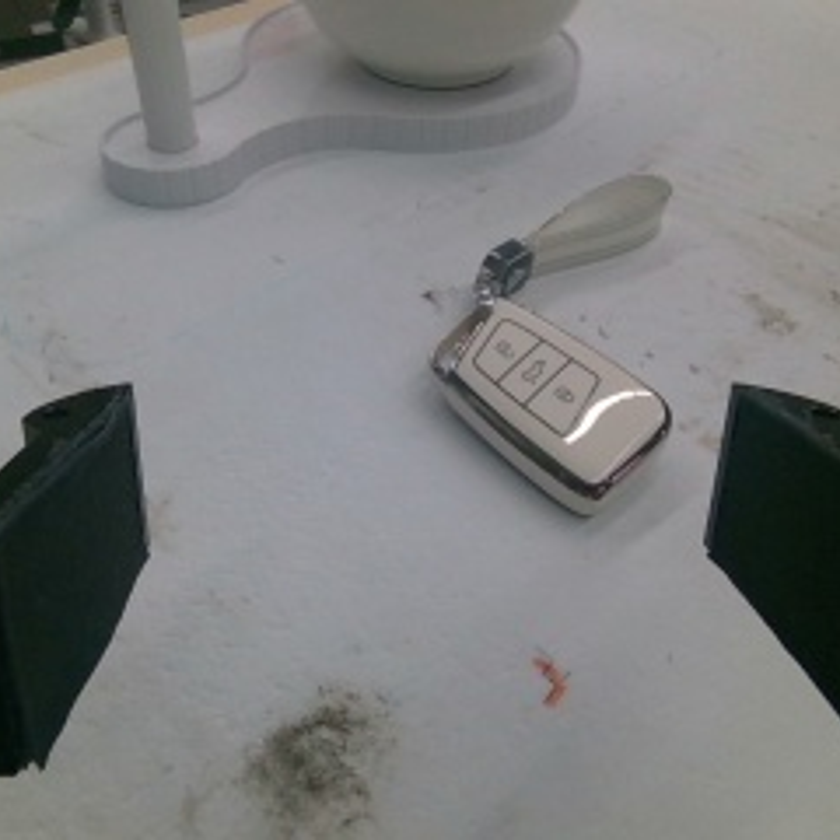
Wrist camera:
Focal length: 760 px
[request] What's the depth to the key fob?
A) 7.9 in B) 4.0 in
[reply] A) 7.9 in
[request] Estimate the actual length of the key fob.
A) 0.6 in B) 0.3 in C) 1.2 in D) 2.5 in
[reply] D) 2.5 in
